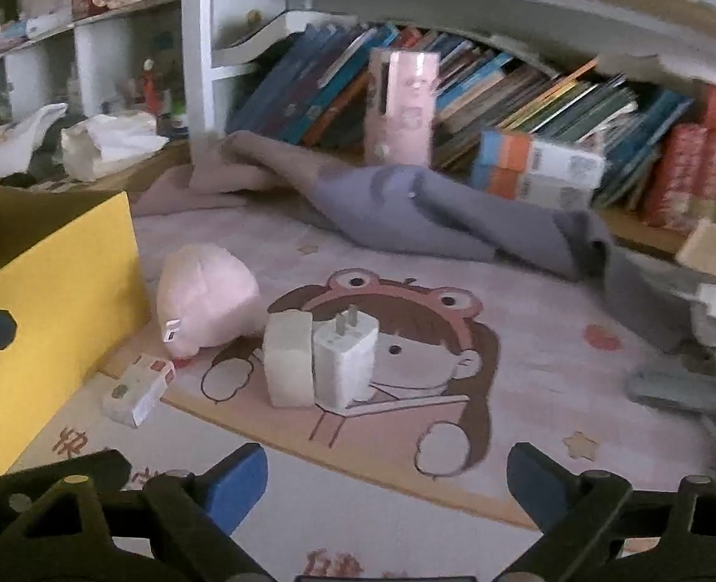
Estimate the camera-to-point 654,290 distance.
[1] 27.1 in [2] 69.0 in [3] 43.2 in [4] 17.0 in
4
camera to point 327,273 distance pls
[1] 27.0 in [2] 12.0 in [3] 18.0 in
3
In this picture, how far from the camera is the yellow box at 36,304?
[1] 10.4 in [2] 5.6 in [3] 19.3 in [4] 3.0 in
1
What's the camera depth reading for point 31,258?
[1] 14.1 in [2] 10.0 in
2
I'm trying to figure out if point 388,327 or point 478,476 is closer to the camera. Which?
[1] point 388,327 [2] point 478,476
2
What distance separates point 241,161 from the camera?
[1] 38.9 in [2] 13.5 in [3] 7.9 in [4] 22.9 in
4
